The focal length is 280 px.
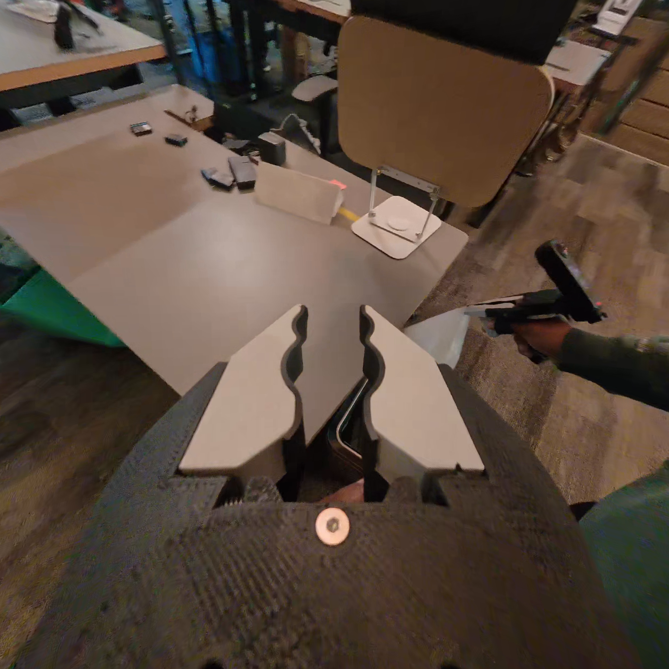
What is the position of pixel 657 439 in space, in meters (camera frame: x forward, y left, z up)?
(1.235, -1.420, -0.464)

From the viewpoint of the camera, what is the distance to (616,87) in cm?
260.3

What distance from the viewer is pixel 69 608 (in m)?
0.04

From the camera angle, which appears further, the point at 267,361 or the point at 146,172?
the point at 146,172

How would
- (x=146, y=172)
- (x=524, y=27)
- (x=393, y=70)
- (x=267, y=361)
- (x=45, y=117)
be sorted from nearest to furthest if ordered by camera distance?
1. (x=267, y=361)
2. (x=524, y=27)
3. (x=393, y=70)
4. (x=146, y=172)
5. (x=45, y=117)

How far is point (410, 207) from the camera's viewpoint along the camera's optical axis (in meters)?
0.79

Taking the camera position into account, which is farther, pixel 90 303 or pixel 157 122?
pixel 157 122

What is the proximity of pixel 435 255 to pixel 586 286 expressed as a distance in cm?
35.7

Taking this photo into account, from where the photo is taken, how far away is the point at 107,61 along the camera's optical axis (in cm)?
88.4

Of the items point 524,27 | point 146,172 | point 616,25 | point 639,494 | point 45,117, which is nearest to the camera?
point 639,494

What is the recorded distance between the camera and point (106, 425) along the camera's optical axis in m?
1.06

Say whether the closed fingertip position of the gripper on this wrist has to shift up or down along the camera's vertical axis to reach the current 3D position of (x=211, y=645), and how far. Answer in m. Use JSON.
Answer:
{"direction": "down", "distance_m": 0.056}

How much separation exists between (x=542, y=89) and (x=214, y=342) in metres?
0.62

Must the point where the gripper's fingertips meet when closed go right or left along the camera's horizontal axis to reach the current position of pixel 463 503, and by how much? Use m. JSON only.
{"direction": "right", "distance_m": 0.026}

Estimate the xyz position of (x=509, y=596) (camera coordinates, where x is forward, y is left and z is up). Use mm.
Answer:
(42, -26, -40)

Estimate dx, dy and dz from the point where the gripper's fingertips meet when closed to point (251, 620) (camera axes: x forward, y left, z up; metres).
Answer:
(-0.113, 0.012, -0.055)

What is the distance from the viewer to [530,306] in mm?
420

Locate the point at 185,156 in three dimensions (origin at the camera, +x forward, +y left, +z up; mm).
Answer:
(819, 436, 518)

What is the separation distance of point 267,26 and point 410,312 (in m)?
4.13

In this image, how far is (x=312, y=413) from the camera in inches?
18.62

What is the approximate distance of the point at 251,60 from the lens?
246.9 centimetres

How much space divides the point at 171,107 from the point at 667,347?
1.39 m

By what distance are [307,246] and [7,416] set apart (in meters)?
1.31

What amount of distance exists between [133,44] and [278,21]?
1415 mm

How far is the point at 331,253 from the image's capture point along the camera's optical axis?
0.67 metres

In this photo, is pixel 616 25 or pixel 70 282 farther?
pixel 616 25

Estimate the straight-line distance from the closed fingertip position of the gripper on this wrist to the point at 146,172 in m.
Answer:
0.90
